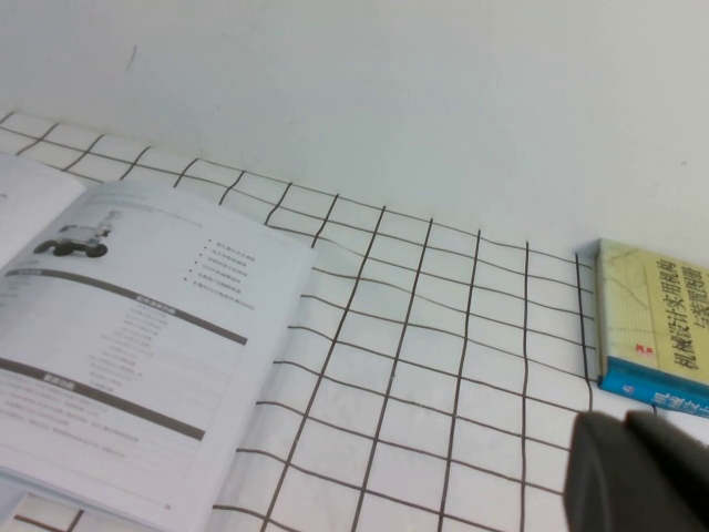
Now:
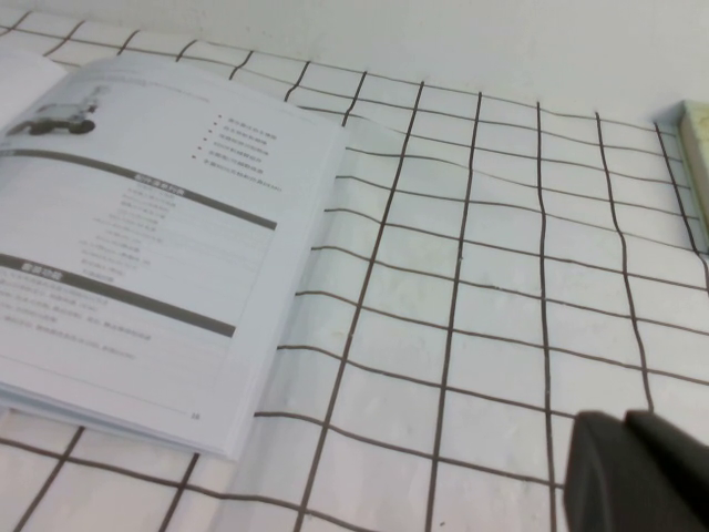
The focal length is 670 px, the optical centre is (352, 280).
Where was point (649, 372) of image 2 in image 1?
[527, 485]
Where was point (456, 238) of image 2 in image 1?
[392, 357]
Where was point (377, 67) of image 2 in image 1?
[347, 191]
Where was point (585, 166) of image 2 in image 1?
[509, 295]
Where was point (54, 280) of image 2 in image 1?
[68, 390]
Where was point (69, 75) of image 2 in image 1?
[87, 192]
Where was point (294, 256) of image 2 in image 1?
[258, 369]
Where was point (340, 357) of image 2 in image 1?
[285, 461]
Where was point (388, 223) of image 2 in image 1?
[338, 341]
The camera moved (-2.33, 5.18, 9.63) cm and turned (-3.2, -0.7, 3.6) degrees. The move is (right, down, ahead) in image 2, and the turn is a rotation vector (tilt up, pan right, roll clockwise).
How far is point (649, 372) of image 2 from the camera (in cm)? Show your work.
Same point in image 1: (527, 485)
Lens distortion: small
Corrected for the turn = (527, 485) rotated by (3.2, 0.7, -3.6) degrees = (544, 434)
Shift in x = 544 - 649 = -105 px
Pixels from centre = 544 - 352 = 192 px
Depth = (focal length * move right - pixels from centre * move ahead) / shift = (670 * (-2.33) - 192 * 9.63) / (-105) = (-1561.1 - 1848.96) / (-105) = -3410.06 / (-105) = 32.5 cm
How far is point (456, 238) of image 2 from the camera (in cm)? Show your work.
Same point in image 1: (392, 357)
Lens distortion: small
Corrected for the turn = (392, 357) rotated by (3.2, 0.7, -3.6) degrees = (404, 316)
Shift in y = 316 - 238 = 78 px
Pixels from centre = 316 - 280 = 36 px
Depth = (focal length * move down - pixels from centre * move ahead) / shift = (670 * 5.18 - 36 * 9.63) / 78 = (3470.6 - 346.68) / 78 = 3123.92 / 78 = 40.1 cm
